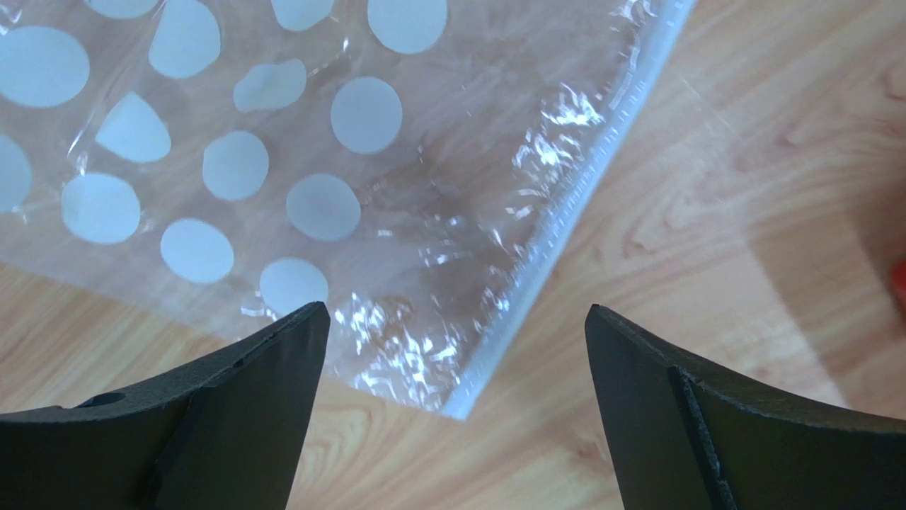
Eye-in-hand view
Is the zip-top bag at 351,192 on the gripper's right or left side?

left

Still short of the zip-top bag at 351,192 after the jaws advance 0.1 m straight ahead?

no

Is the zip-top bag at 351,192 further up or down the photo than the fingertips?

up

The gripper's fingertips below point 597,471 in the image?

no

